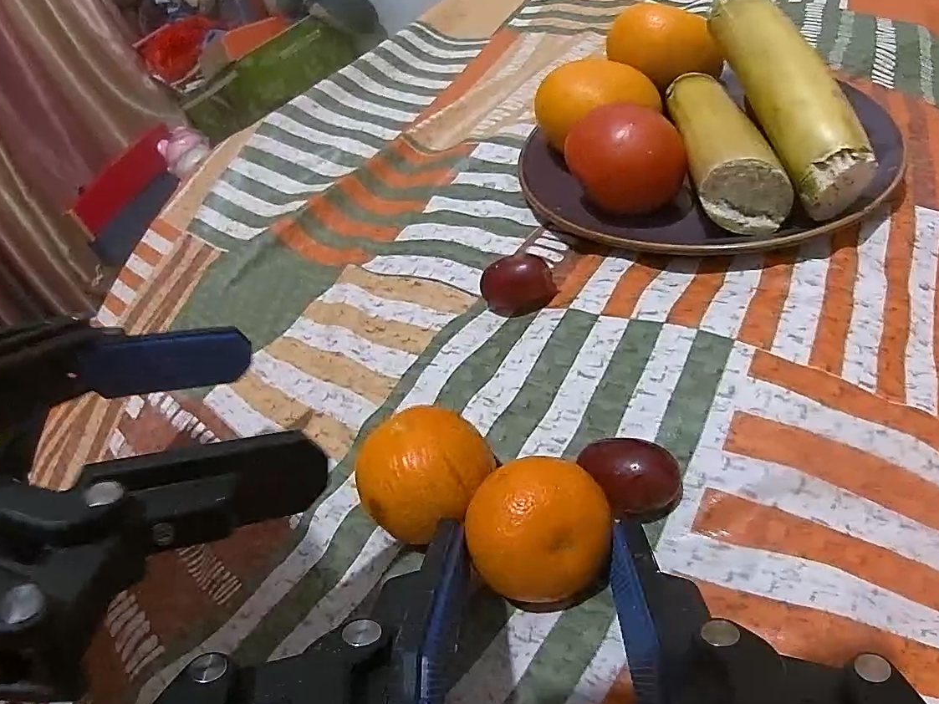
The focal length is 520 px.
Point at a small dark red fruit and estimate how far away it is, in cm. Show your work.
Pixel: (640, 477)
Edge pixels: (611, 439), (664, 513)
Size in pixels = √((664 − 611)² + (513 − 439)²) = 91 px
Actual size ≈ 2.3 cm
Depth = focal length × actual size / size in pixels = 520 × 2.3 / 91 = 13.1 cm
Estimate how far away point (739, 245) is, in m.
0.16
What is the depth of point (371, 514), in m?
0.13
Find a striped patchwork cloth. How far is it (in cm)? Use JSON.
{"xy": [932, 420], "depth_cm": 12.1}
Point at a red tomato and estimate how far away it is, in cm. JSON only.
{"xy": [630, 164], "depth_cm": 17.8}
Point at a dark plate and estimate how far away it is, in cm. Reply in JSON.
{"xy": [556, 198], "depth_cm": 22.1}
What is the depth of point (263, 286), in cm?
24.1
